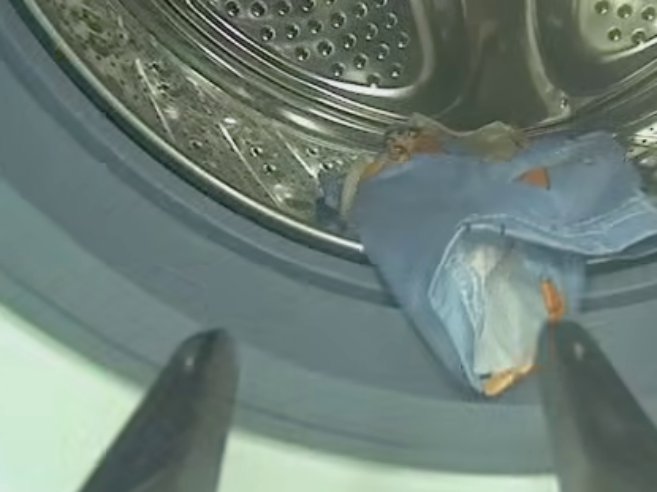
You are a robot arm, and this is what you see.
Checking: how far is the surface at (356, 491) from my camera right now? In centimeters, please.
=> The camera is separated from the surface at (356, 491) by 22.5 cm.
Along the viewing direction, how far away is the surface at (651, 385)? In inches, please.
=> Measured from the camera, the surface at (651, 385) is 7.9 in away.
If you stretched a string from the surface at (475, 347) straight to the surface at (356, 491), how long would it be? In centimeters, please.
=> The actual distance between the surface at (475, 347) and the surface at (356, 491) is close to 5.4 cm.
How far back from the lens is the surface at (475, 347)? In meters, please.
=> The camera sees the surface at (475, 347) at a depth of 0.217 m.
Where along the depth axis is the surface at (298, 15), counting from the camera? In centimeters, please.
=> The surface at (298, 15) lies at roughly 50.4 cm from the camera.
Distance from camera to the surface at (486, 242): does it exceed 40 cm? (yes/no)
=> No
